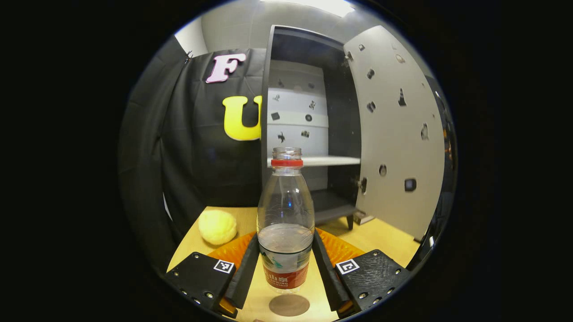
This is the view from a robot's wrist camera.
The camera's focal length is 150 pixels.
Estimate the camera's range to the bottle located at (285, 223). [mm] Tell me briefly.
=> It's about 108 mm away.
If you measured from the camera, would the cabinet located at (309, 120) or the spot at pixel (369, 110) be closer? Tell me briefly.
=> The spot at pixel (369, 110) is closer.
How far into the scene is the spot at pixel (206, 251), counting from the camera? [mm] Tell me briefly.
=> About 379 mm.
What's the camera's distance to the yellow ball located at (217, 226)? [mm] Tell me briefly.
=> Close to 430 mm.
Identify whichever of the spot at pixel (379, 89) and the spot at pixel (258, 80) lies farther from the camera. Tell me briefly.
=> The spot at pixel (258, 80) lies farther out.
